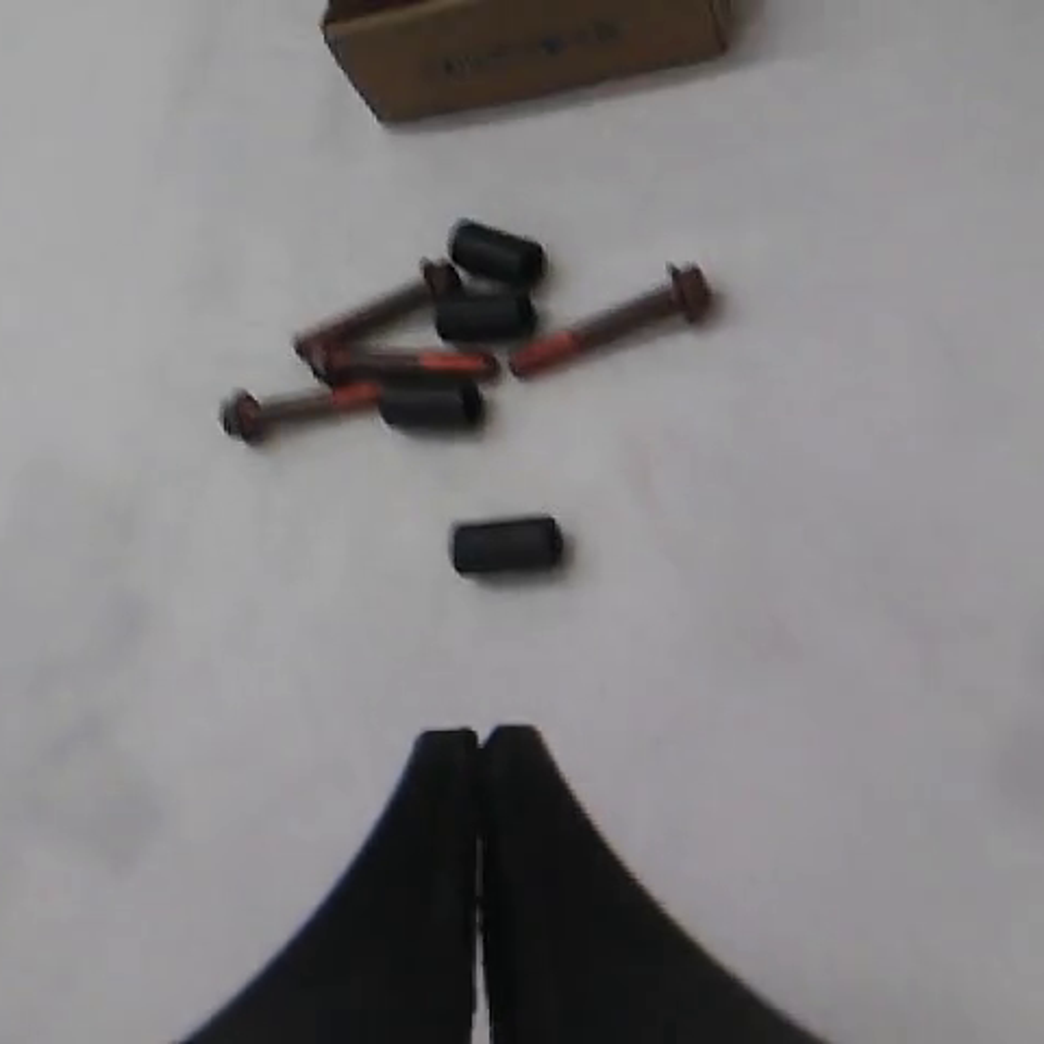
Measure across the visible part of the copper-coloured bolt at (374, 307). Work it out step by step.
Physical size ≈ 6.8 cm
Endpoints: (296, 345), (455, 270)
Apparent size = √((455 − 296)² + (345 − 270)²) = 176 px
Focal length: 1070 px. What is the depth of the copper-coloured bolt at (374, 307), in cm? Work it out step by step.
Distance = focal length × physical size / apparent size = 1070 × 6.8 / 176 = 41.3 cm
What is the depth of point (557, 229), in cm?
38.5
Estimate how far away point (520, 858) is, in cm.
8.9
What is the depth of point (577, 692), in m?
0.317
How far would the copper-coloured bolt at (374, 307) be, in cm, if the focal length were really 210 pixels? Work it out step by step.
Distance = focal length × physical size / apparent size = 210 × 6.8 / 176 = 8.1 cm
